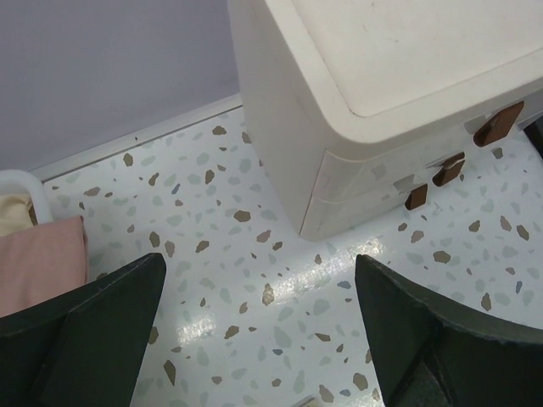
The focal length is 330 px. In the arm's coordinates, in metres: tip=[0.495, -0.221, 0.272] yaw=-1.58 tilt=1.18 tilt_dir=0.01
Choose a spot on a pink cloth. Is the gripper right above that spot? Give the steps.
Pink cloth: at (44, 256)
Spot straight below the gripper: (272, 299)
Error right in the picture ≈ -0.197 m
Error up in the picture ≈ 0.027 m
Picture right, in the arm's axes = (cos(yaw), sin(yaw)) = (cos(-1.58), sin(-1.58)) = (-0.009, -1.000)
Picture up, in the arm's axes = (-sin(yaw), cos(yaw)) = (1.000, -0.009)
Move = error right × picture right + error up × picture up = -0.197 × (-0.009, -1.000) + 0.027 × (1.000, -0.009) = (0.029, 0.197) m
Goal = tip + move = (0.495, -0.221) + (0.029, 0.197) = (0.524, -0.024) m
Length of the move = √(0.029² + 0.197²) = 0.199 m
Lined up (within 0.02 m)? 0.199 ≥ 0.02, so no
